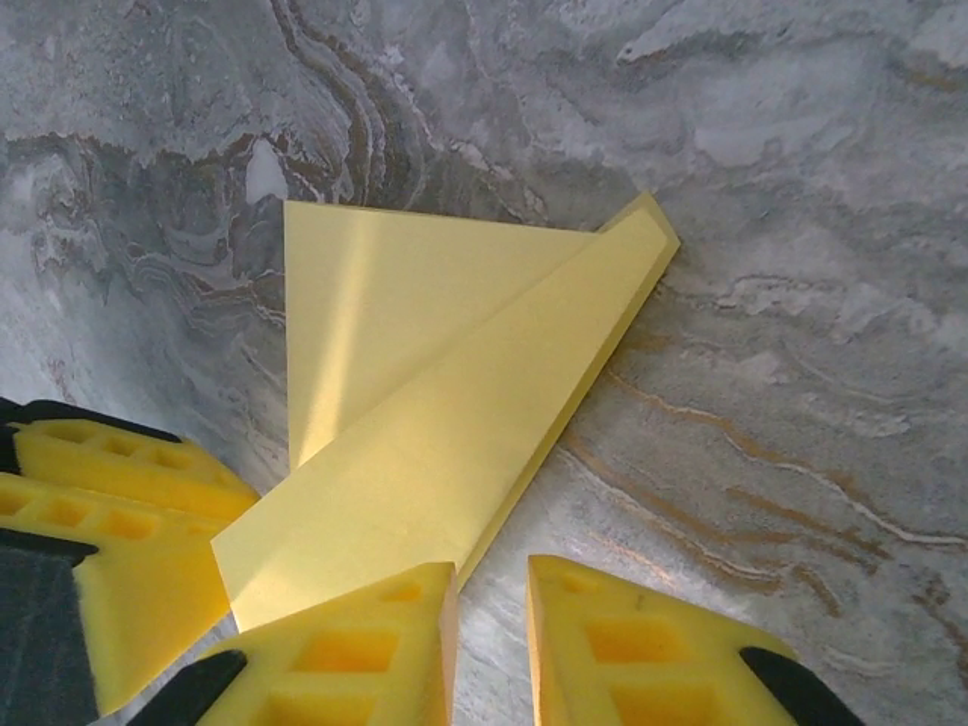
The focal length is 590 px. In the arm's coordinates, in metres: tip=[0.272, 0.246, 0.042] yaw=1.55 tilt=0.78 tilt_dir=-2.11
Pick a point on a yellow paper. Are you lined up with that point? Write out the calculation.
Yellow paper: pixel (418, 484)
Going straight down, the gripper lands at: (581, 537)
Error right in the picture ≈ -0.026 m
Error up in the picture ≈ 0.009 m
Picture right, in the arm's axes = (cos(yaw), sin(yaw)) = (cos(1.55), sin(1.55)) = (0.021, 1.000)
Picture up, in the arm's axes = (-sin(yaw), cos(yaw)) = (-1.000, 0.021)
Move = error right × picture right + error up × picture up = -0.026 × (0.021, 1.000) + 0.009 × (-1.000, 0.021) = (-0.010, -0.026) m
New position = tip + move = (0.272, 0.246) + (-0.010, -0.026) = (0.262, 0.220) m
Distance to move = √((-0.010)² + (-0.026)²) = 0.028 m
Lined up (within 0.02 m)? 0.028 ≥ 0.02, so no
